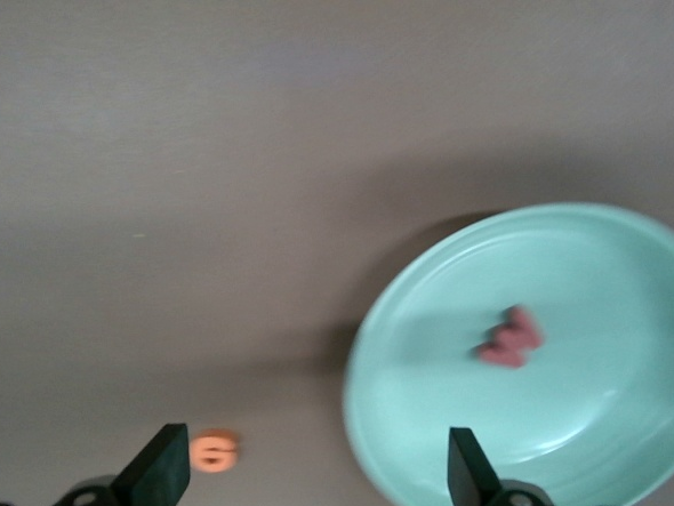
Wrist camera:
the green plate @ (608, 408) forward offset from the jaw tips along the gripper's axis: 9 cm
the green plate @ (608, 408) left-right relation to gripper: Right
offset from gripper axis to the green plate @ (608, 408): 16 cm to the right, 3 cm down
